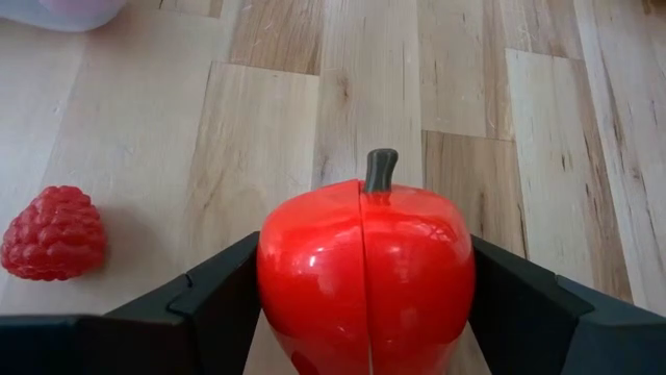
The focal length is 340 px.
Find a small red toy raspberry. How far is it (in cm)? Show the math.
Pixel: (54, 240)
Edges: (53, 186), (53, 279)
Size in pixels = 279 - 186 = 93 px
Physical size ~ 2.6 cm
Distance = focal length * physical size / size in pixels = 340 * 2.6 / 93 = 9.5 cm
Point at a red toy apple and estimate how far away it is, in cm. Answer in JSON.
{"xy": [366, 258], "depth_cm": 6.9}
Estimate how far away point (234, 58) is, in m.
0.135
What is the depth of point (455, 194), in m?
0.133
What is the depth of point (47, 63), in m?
0.121
